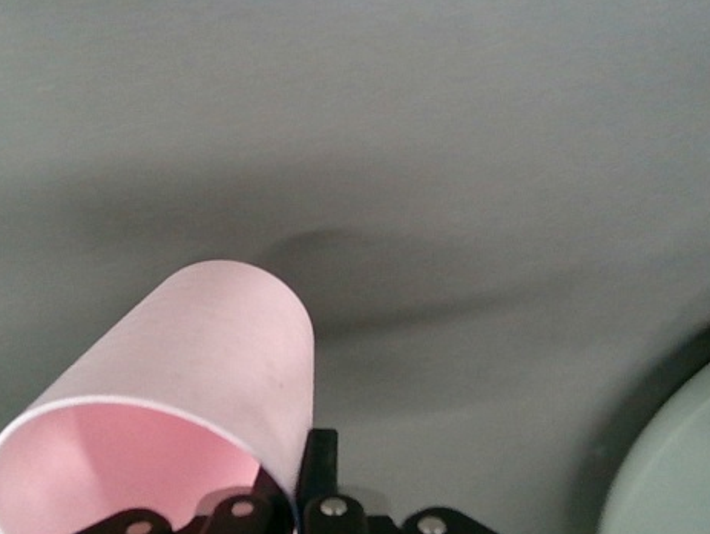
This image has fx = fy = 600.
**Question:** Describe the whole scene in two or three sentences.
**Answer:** A pink cup lies on its side on a plain grey surface, with its open end towards the camera. Black gripper parts with round metal fasteners reach in from the bottom edge, by the cup's rim. Part of a pale green rounded object shows at the lower right, and soft shadows fall across the surface.

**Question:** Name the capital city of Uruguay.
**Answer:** Montevideo

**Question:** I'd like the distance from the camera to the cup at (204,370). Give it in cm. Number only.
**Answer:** 12

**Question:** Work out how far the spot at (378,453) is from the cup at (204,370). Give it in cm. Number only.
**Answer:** 16

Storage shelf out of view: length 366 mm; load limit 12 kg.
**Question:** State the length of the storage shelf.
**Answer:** The storage shelf is 366 mm long.

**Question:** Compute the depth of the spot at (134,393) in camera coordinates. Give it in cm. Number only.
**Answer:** 11

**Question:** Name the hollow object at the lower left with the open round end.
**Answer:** It is a pink cup.

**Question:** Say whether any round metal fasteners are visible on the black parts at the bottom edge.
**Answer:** Yes, round metal fasteners are visible on the black parts.

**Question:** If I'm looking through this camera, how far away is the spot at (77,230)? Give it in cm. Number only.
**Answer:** 22

